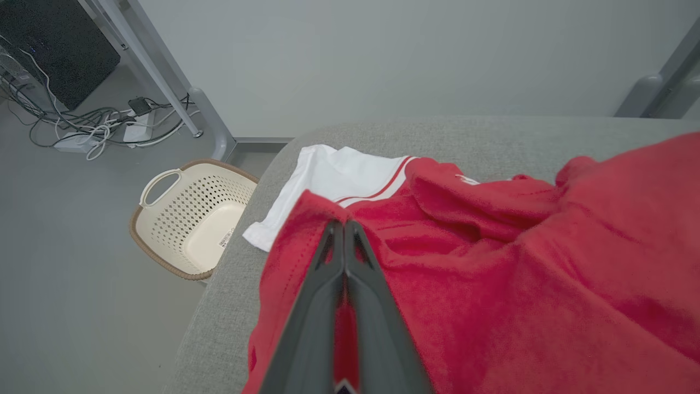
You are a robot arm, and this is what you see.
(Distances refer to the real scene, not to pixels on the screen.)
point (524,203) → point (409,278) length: 79 millimeters
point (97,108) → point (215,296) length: 1566 millimeters
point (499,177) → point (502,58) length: 389 millimeters
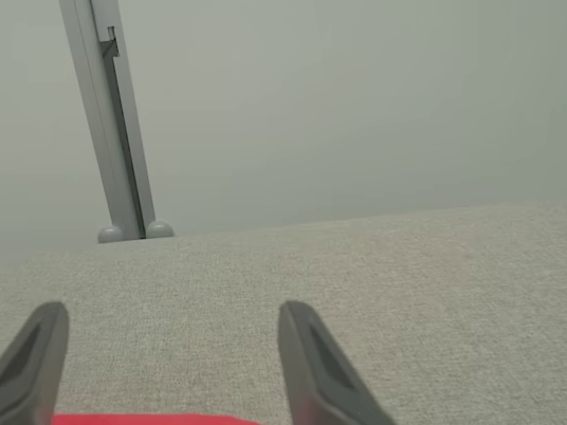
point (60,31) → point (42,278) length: 392 millimeters
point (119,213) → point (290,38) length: 317 millimeters
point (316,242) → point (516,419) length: 184 millimeters
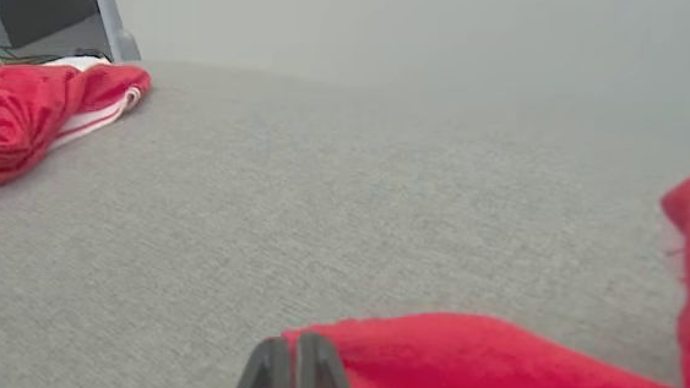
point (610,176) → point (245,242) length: 152 millimeters
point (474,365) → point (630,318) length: 77 millimeters
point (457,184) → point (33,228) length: 186 millimeters
